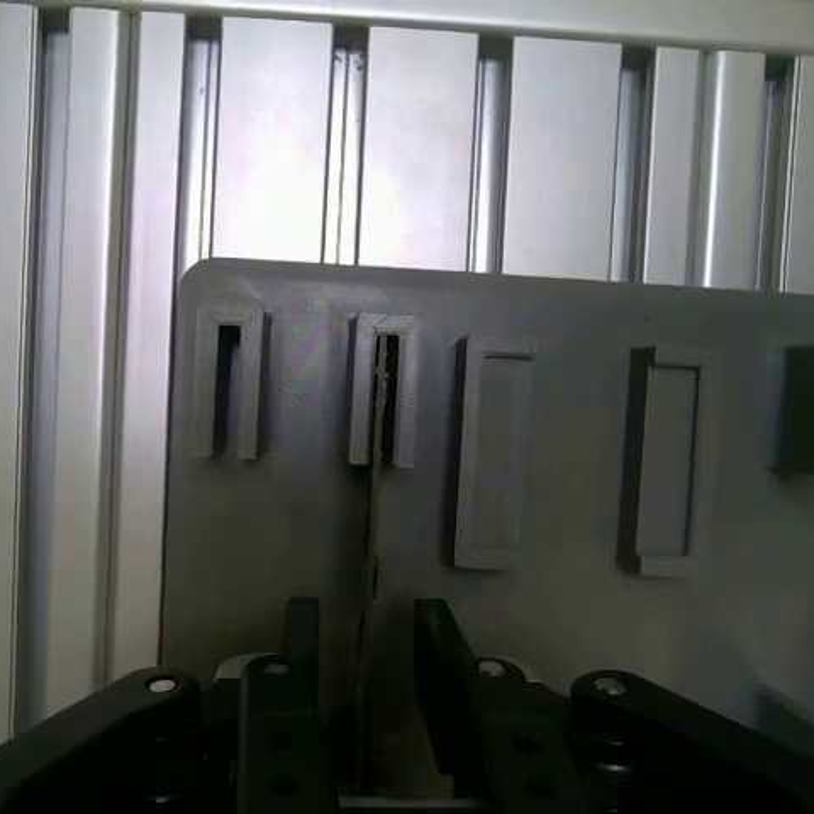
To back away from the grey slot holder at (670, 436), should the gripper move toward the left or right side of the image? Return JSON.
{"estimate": "left"}
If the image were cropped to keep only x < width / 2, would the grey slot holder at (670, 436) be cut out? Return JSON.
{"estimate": "yes"}
